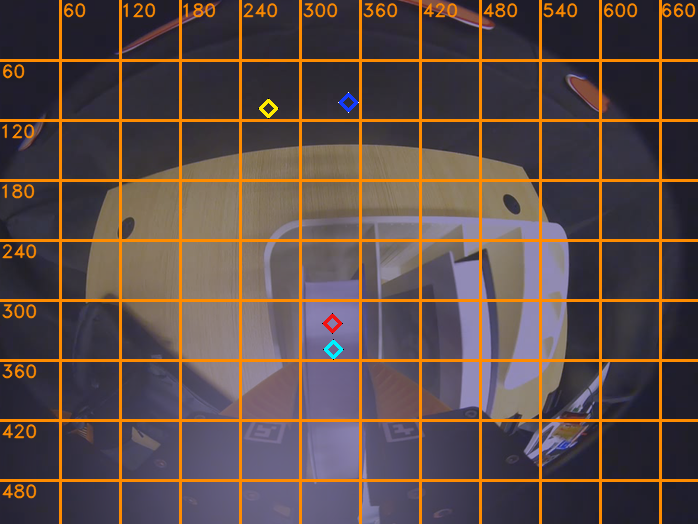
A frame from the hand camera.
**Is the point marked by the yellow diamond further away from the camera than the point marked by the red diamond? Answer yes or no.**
yes

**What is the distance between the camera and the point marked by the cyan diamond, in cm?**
12.2 centimetres

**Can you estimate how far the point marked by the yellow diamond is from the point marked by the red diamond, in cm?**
33.3 centimetres

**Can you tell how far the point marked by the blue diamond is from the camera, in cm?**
25.9 centimetres

